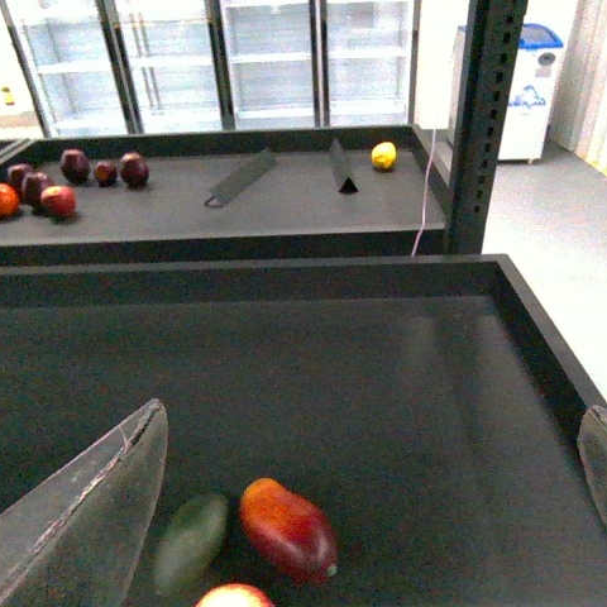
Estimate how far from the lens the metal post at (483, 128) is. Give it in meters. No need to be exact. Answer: 0.74 m
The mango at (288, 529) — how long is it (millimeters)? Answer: 116 mm
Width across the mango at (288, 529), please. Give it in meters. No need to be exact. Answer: 0.06 m
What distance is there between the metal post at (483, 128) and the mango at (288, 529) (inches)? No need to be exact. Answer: 24 in
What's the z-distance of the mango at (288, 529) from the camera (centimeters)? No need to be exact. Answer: 46 cm
